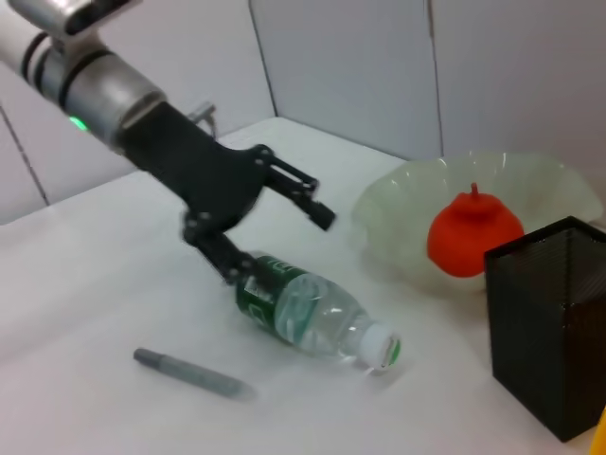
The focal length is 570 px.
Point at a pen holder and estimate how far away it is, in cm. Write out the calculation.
Pixel: (545, 277)
Edge pixels: (545, 227), (545, 425)
Size in the image = 425 - 227 = 198 px
Real size ~ 12.6 cm
Depth = focal length * real size / size in the image = 570 * 12.6 / 198 = 36.3 cm
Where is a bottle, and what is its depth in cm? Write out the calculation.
Pixel: (310, 312)
Edge pixels: (304, 350), (335, 284)
Size in the image = sqrt((335 - 304)**2 + (350 - 284)**2) = 73 px
Real size ~ 5.8 cm
Depth = focal length * real size / size in the image = 570 * 5.8 / 73 = 45.3 cm
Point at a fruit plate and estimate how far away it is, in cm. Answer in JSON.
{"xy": [543, 191], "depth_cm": 55.5}
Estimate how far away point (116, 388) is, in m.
0.48
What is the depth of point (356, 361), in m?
0.46
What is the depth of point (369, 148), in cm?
81.4
